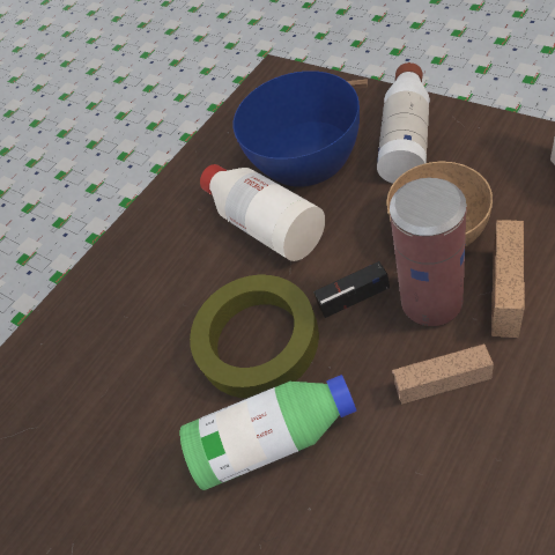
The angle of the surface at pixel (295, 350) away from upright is 89°.
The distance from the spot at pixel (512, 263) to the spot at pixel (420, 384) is 123 millimetres.
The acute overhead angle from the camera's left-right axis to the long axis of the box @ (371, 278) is 21°.
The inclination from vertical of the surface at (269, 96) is 10°.
